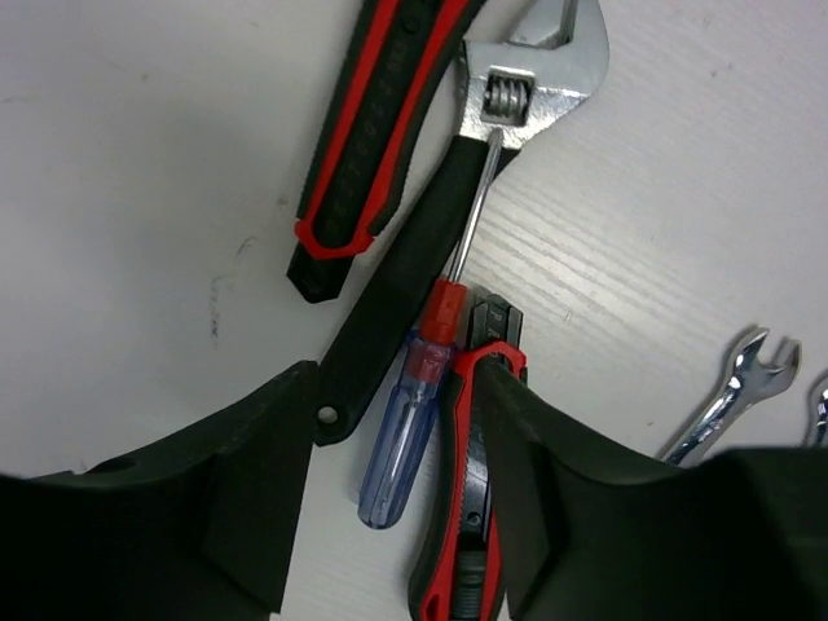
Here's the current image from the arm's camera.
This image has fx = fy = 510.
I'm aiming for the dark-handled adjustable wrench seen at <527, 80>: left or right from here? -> Right, I think.
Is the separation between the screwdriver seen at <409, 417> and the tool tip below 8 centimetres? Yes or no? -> yes
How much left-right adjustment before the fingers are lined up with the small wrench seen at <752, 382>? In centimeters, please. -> 14.6 centimetres right to line up with the small wrench seen at <752, 382>.
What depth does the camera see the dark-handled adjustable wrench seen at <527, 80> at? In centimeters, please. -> Looks like 16.9 centimetres.
